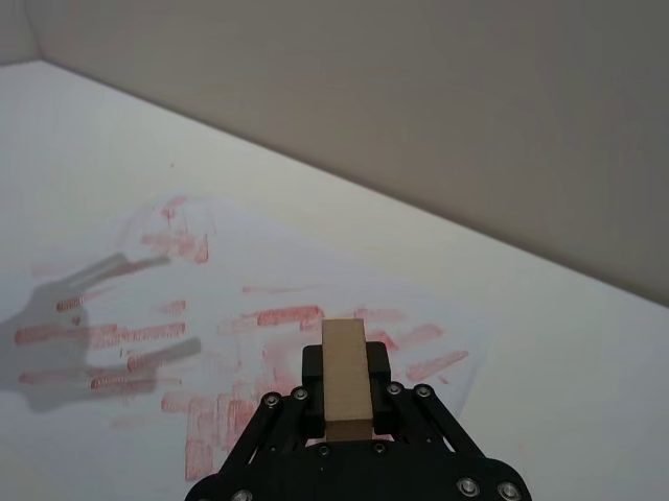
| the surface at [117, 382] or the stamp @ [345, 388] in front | The stamp @ [345, 388]. |
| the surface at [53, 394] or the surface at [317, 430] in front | The surface at [317, 430]. |
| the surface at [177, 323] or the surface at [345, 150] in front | The surface at [177, 323]. |
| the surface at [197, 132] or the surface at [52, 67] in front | The surface at [197, 132]. |
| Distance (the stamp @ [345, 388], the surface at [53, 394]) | 166 mm. |
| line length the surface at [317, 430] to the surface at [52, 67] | 693 mm. |
